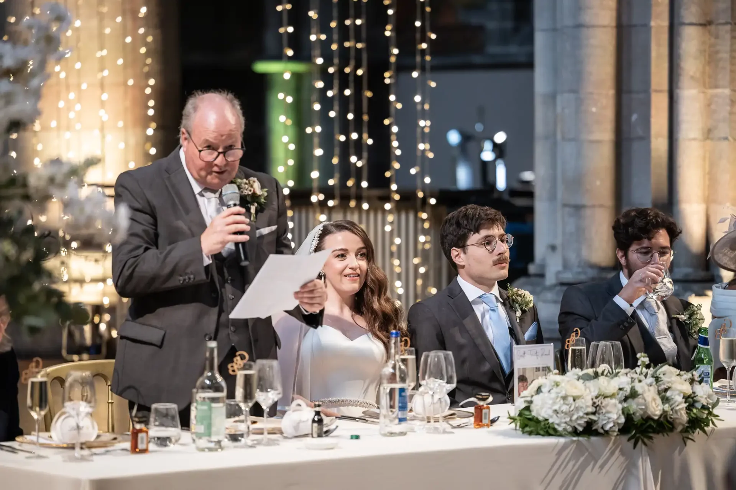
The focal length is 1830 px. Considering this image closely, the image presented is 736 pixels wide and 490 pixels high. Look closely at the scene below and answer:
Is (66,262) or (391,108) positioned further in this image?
(391,108)

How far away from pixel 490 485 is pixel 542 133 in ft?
22.2

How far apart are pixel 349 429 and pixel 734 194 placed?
583 centimetres

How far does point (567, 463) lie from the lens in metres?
5.05

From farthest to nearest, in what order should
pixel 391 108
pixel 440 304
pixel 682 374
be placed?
pixel 391 108 → pixel 440 304 → pixel 682 374

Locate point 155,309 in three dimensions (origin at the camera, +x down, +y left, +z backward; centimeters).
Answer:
(20, 65, -559)

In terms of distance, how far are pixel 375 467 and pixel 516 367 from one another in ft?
3.31

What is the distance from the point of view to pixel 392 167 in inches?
619

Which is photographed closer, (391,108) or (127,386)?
(127,386)

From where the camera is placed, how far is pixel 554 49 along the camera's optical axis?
1140 centimetres

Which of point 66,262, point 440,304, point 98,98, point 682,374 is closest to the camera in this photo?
point 66,262

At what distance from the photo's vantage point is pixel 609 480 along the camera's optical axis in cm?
513

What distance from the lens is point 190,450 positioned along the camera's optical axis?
4693 mm

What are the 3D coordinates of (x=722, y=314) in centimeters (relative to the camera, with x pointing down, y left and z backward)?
(29, -147, -758)

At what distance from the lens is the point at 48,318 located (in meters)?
3.52

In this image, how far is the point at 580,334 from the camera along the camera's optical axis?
6984mm

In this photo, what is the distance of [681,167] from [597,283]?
344cm

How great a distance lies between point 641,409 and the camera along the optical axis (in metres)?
5.14

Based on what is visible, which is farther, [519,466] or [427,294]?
[427,294]

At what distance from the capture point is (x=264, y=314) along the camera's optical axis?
524 cm

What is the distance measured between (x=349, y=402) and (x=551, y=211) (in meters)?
5.24

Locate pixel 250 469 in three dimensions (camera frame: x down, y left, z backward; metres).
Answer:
(0.55, 0.28, -4.43)

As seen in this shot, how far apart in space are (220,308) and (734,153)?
18.5 ft
